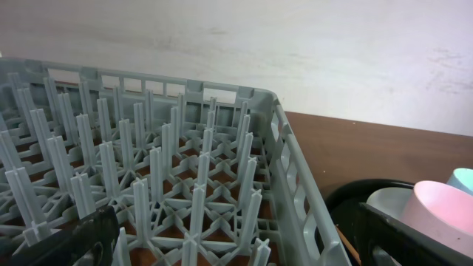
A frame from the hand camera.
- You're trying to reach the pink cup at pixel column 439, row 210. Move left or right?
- right
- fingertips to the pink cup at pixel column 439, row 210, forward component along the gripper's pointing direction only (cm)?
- Approx. 13.2 cm.
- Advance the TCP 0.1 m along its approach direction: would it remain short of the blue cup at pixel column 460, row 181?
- yes
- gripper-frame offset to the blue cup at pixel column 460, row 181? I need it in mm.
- Using the gripper's own axes, the move from the fingertips to the blue cup at pixel column 460, row 181 is 273 mm right, 108 mm down and 165 mm forward.
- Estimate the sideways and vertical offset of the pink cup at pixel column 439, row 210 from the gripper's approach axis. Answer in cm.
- The alignment correction needed for the pink cup at pixel column 439, row 210 in the end effector's frame is 22.9 cm right and 12.4 cm down.
